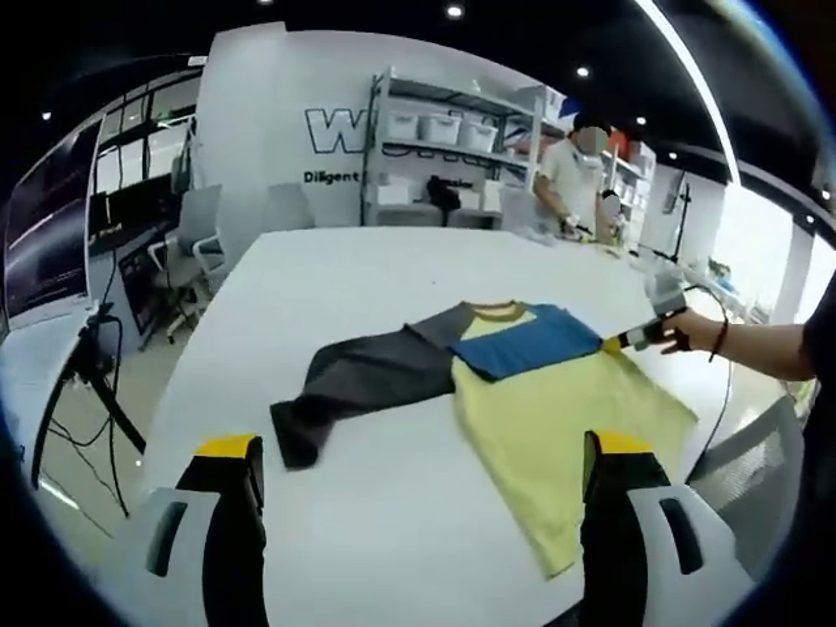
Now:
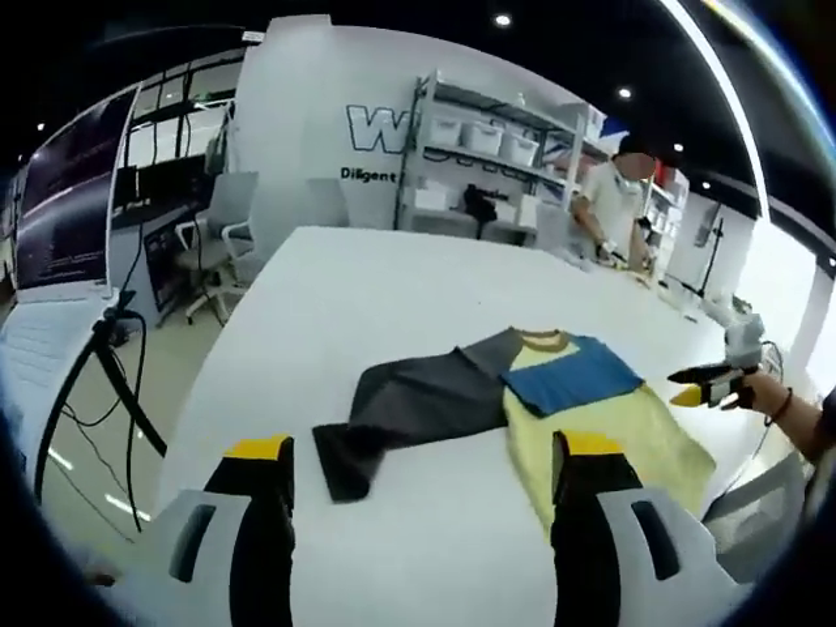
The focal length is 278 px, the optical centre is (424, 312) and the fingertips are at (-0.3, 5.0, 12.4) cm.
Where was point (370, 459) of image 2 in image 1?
[319, 428]
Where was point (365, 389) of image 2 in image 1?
[316, 368]
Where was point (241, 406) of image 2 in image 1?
[209, 396]
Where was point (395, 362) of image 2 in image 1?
[346, 341]
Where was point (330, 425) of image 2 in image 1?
[285, 402]
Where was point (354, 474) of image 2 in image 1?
[304, 443]
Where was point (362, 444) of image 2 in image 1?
[311, 415]
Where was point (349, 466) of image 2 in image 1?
[298, 435]
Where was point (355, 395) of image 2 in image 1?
[308, 373]
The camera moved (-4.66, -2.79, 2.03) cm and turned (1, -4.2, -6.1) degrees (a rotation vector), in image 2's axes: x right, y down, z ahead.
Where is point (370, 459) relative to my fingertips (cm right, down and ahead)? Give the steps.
Same point in image 1: (319, 428)
Lens distortion: too large to triangulate
Estimated depth ≈ 22.8 cm
Right of the camera ≈ -5.0 cm
Down from the camera ≈ 13.5 cm
Offset = (right, down, depth) - fingertips = (-5.0, 13.5, 22.8) - (-0.3, 5.0, 12.4) = (-4.7, 8.5, 10.4) cm
Between the fingers? no
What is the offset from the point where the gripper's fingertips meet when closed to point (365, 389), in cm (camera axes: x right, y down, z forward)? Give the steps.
Same point in image 1: (316, 368)
Lens distortion: too large to triangulate
Estimated depth ≈ 30.6 cm
Right of the camera ≈ -6.9 cm
Down from the camera ≈ 8.9 cm
Offset = (right, down, depth) - fingertips = (-6.9, 8.9, 30.6) - (-0.3, 5.0, 12.4) = (-6.6, 3.9, 18.2) cm
Between the fingers? no
